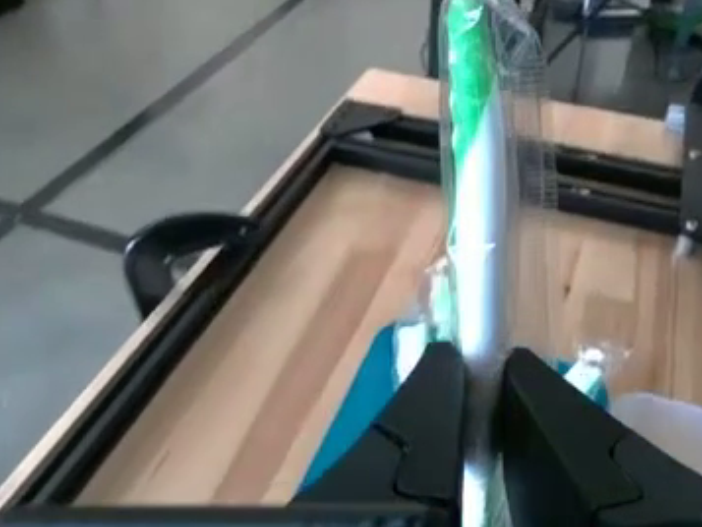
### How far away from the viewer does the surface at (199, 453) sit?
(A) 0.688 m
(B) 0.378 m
B

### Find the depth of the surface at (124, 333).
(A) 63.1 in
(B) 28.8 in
A

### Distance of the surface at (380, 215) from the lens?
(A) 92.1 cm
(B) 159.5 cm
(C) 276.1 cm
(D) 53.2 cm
D

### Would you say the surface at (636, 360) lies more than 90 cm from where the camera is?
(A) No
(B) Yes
A

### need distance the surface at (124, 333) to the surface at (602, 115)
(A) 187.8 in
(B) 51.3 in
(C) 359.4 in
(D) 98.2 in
B

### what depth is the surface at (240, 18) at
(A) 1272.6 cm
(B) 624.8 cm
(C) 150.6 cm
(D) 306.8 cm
D

